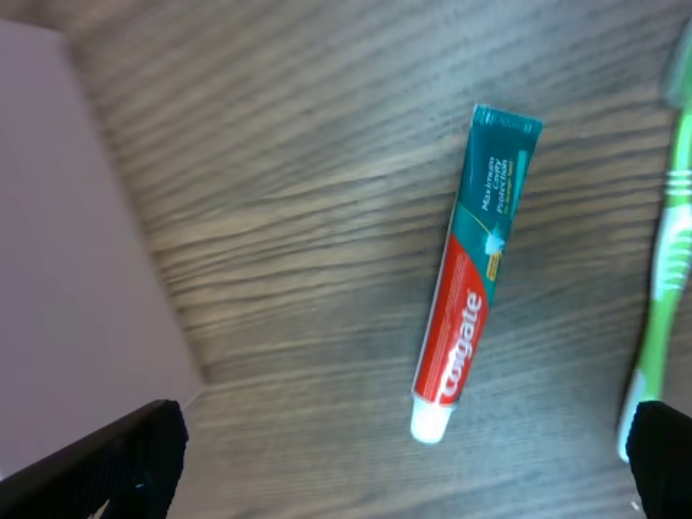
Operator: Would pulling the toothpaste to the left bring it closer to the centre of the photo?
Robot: Yes.
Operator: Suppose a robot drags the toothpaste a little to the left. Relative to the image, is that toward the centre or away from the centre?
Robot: Toward the centre.
